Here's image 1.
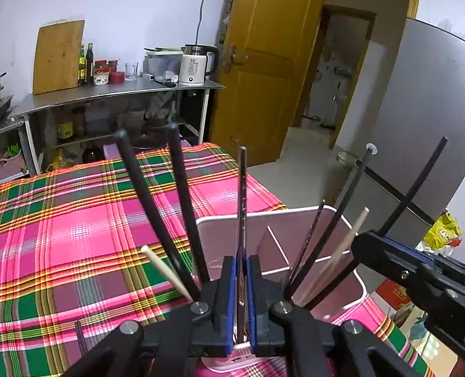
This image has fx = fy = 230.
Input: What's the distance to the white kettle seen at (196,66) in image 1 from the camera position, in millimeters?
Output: 1092 millimeters
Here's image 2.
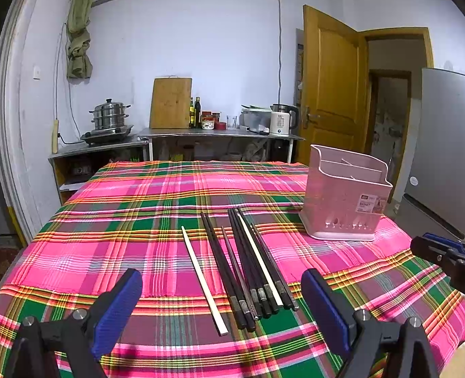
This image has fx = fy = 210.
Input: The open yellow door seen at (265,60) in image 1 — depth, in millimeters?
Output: 1413 millimeters
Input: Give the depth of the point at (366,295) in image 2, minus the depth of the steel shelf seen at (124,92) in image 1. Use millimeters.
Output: -747 millimeters
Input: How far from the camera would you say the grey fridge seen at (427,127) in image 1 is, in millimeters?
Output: 634 millimeters
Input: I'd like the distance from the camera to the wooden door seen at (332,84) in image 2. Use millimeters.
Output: 1504 millimeters
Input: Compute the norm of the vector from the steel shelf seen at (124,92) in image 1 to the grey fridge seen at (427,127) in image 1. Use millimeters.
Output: 1349 millimeters
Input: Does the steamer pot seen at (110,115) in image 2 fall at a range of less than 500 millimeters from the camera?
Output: no
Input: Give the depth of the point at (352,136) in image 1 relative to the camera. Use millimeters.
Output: 2547 millimeters
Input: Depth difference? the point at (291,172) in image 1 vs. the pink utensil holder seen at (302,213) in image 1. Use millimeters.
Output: 1856 millimeters
